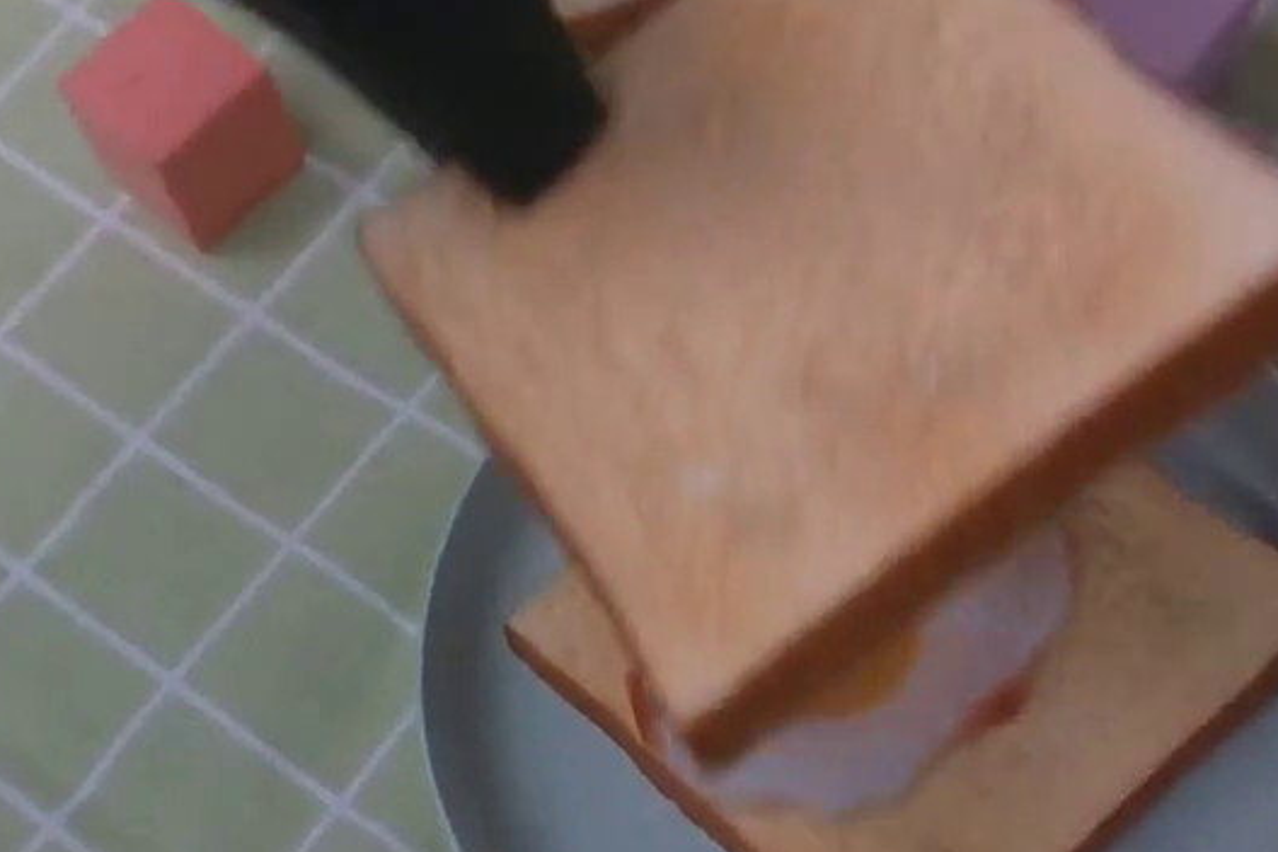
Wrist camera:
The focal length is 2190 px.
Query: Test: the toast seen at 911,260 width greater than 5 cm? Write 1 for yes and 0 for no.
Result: 1
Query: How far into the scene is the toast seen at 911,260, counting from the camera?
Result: 35.7 cm
